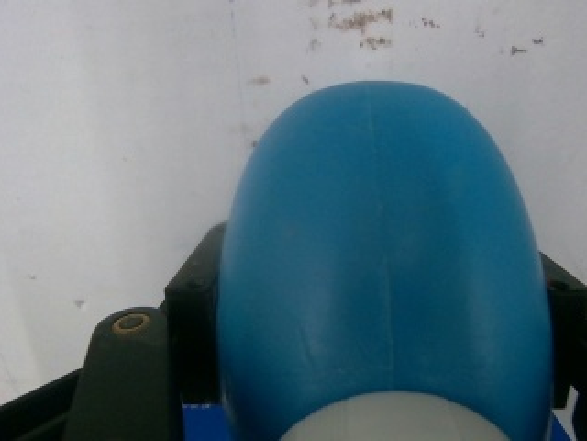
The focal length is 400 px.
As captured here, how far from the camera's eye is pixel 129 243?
23.8 cm

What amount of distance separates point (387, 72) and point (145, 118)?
12.8 centimetres

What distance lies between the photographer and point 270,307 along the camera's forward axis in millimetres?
72

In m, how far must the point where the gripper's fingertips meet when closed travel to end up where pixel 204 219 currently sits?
0.134

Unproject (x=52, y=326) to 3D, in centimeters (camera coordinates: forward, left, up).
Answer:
(26.1, 15.2, -6.7)

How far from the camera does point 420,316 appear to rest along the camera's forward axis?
0.221ft

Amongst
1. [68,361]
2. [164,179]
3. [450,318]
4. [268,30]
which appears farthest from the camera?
[68,361]

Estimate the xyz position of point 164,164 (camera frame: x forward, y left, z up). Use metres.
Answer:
(0.222, 0.070, 0.030)

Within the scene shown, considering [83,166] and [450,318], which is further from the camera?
[83,166]

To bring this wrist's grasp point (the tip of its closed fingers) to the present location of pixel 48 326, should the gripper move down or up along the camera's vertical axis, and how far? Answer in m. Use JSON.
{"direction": "down", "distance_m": 0.059}

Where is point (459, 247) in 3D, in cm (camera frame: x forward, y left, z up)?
(7.2, -3.1, -0.5)

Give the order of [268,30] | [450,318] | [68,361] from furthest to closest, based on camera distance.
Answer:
[68,361], [268,30], [450,318]

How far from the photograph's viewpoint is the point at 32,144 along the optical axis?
0.226 metres

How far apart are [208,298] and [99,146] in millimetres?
176

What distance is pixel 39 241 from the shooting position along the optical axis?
243 mm

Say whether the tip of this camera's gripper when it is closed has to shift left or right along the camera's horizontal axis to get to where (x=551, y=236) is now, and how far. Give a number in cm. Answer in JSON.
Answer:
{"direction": "right", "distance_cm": 12.5}

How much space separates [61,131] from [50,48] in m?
0.041

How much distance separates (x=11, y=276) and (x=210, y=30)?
0.190 meters

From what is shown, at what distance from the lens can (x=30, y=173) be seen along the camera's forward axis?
0.231m

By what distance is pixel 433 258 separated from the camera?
71 millimetres

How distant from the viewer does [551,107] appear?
0.193m

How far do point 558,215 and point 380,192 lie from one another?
18.1 cm

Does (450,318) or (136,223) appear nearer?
(450,318)

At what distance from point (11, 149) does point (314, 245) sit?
225 mm

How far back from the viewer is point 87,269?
0.246 metres

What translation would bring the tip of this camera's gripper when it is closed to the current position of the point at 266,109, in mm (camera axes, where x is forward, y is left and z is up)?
(95, 31, 65)

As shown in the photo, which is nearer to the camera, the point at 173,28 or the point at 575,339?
the point at 575,339
